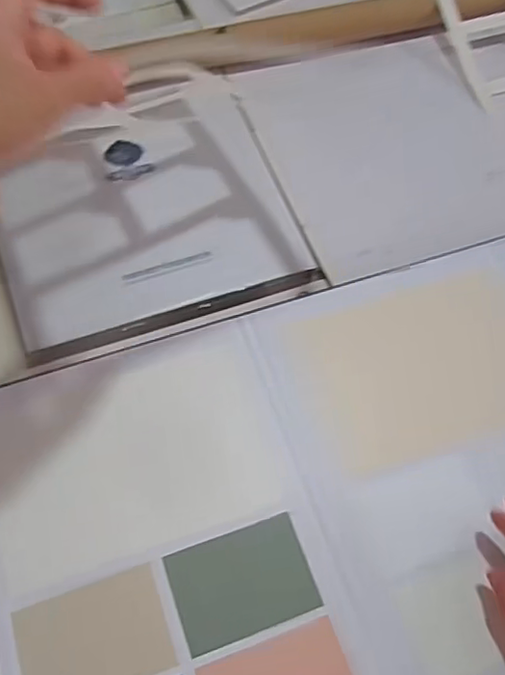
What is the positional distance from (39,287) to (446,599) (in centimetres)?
47.8

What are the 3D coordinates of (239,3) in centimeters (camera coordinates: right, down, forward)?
(-1.7, -44.0, 82.0)

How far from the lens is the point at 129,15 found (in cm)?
84.6

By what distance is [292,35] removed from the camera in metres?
0.749

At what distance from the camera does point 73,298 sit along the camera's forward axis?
23.57 inches

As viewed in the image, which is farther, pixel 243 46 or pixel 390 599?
pixel 243 46

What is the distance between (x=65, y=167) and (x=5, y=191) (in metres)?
0.073

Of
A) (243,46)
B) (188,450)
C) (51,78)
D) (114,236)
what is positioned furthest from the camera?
(243,46)

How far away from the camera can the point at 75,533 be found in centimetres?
46.7

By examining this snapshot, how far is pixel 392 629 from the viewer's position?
43.9cm

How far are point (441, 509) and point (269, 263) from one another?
0.304 m

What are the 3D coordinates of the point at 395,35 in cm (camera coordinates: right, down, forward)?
(18.6, -38.5, 78.8)

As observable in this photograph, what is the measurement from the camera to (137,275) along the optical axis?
61.7 cm

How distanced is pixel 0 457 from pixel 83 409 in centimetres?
7.8

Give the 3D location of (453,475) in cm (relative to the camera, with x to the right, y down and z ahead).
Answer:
(17.7, 12.2, 50.1)

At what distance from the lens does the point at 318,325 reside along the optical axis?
57.6 cm

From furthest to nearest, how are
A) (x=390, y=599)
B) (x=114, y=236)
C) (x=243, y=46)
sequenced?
(x=243, y=46)
(x=114, y=236)
(x=390, y=599)

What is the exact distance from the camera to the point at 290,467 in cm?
50.2

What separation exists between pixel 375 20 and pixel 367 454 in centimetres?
56.2

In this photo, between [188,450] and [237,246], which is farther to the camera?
[237,246]

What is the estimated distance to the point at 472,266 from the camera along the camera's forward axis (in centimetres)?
61.2

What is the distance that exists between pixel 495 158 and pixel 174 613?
635 mm
